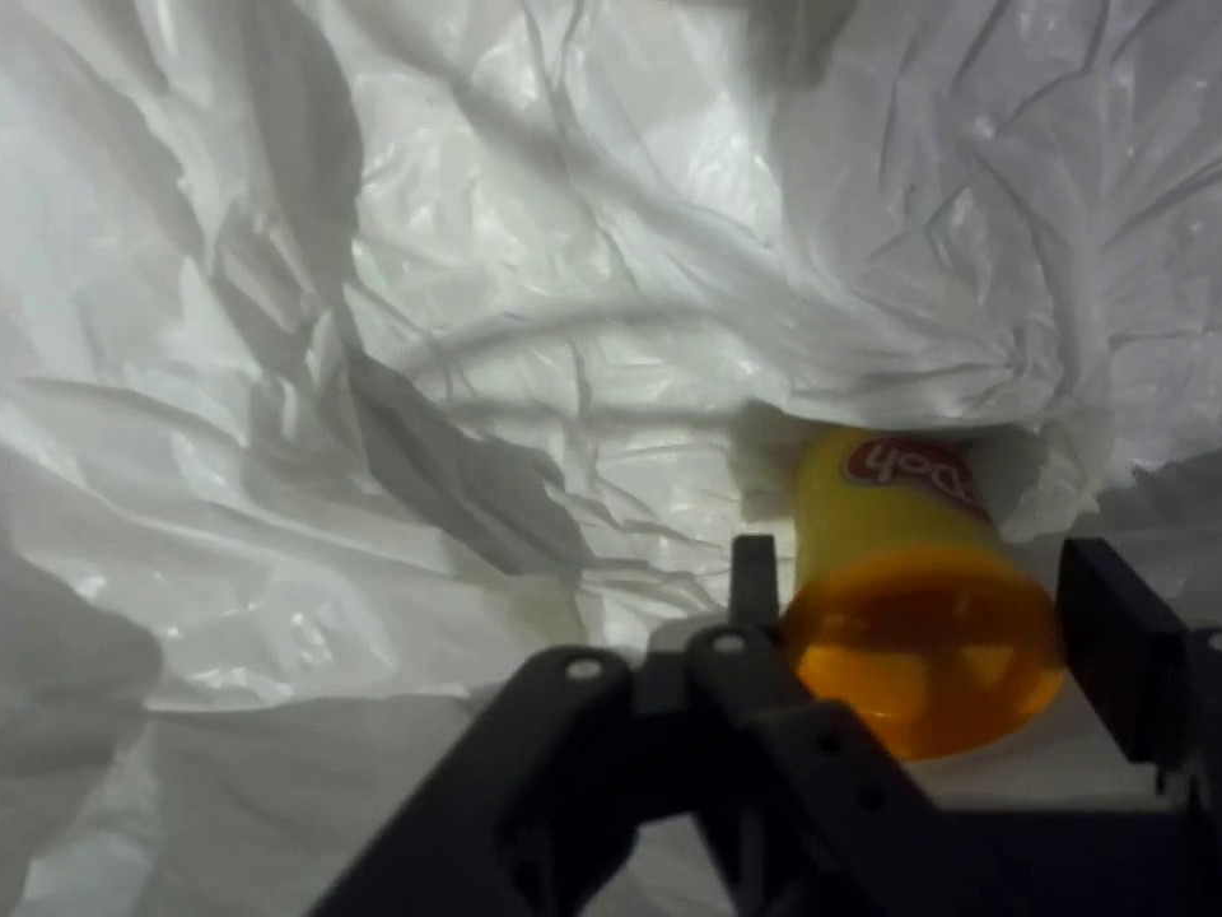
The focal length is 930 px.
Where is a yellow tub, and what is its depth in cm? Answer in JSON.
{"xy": [882, 515], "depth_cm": 16.7}
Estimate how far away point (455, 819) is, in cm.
9.1
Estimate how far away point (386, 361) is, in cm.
18.9
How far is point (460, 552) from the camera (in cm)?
17.7
